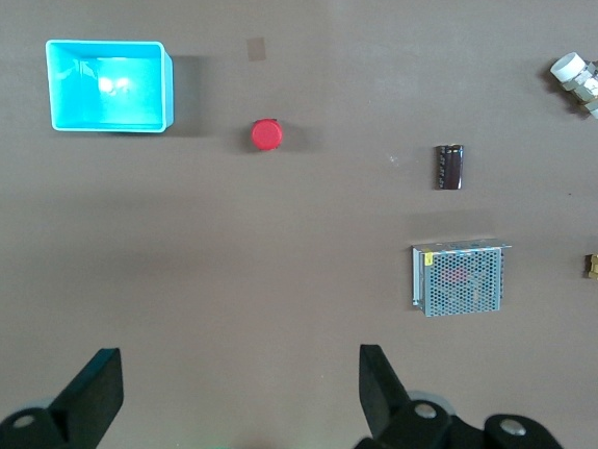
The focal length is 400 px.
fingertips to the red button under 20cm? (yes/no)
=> no
